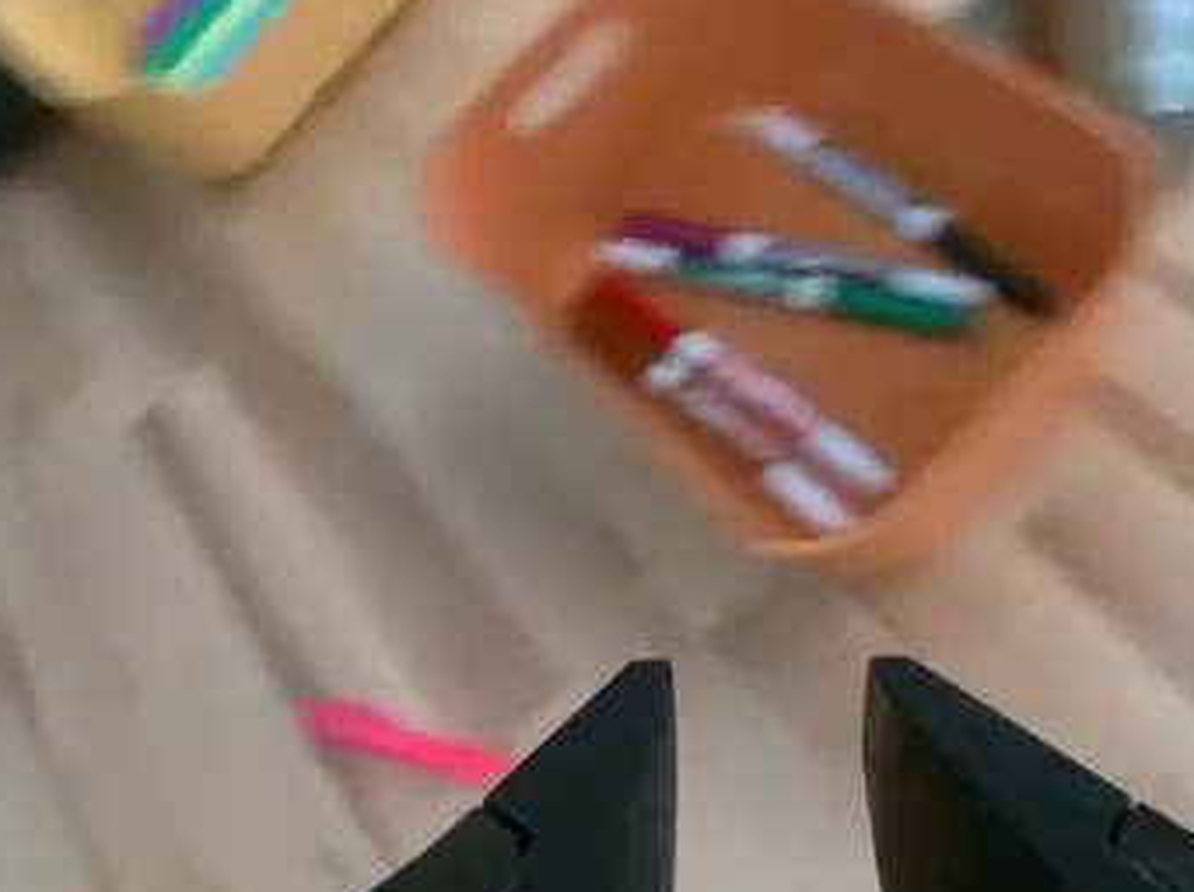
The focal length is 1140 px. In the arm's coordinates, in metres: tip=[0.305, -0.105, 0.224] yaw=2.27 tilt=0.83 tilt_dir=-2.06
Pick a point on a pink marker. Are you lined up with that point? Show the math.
Pink marker: at (344, 722)
Where the gripper would land if lowered vertically: (1036, 887)
Gap right in the image: about -0.225 m
Gap up in the image: about 0.059 m
Image right, in the arm's axes = (cos(yaw), sin(yaw)) = (cos(2.27), sin(2.27)) = (-0.644, 0.765)
Image up, in the arm's axes = (-sin(yaw), cos(yaw)) = (-0.765, -0.644)
Move = gap right * image right + gap up * image up = -0.225 * (-0.644, 0.765) + 0.059 * (-0.765, -0.644) = (0.100, -0.210) m
Target = tip + move = (0.305, -0.105) + (0.100, -0.210) = (0.405, -0.315) m
Length of the move = sqrt(0.100^2 + (-0.210)^2) = 0.233 m
Lined up (within 0.02 m)? 0.233 >= 0.02, so no
